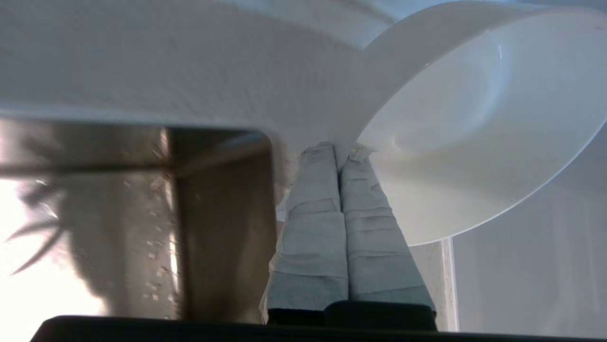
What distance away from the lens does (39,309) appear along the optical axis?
307 mm

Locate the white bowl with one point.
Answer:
(455, 123)
